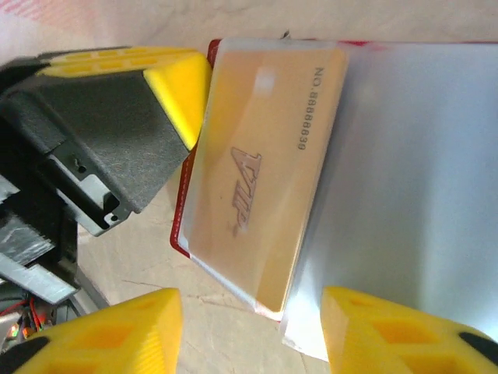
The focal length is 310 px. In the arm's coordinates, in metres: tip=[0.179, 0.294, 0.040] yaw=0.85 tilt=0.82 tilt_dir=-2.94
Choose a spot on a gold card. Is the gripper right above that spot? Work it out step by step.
Gold card: pixel (261, 167)
Spot straight below the gripper: (277, 291)
Gap right in the picture: about -0.007 m
Gap up in the picture: about 0.042 m
Picture right, in the arm's axes = (cos(yaw), sin(yaw)) = (cos(0.85), sin(0.85)) = (0.660, 0.751)
Picture up, in the arm's axes = (-sin(yaw), cos(yaw)) = (-0.751, 0.660)
Move = gap right * picture right + gap up * picture up = -0.007 * (0.660, 0.751) + 0.042 * (-0.751, 0.660) = (-0.036, 0.022) m
Target = tip + move = (0.179, 0.294) + (-0.036, 0.022) = (0.143, 0.316) m
Length of the move = sqrt((-0.036)^2 + 0.022^2) = 0.042 m
Lined up (within 0.02 m)? 0.042 >= 0.02, so no
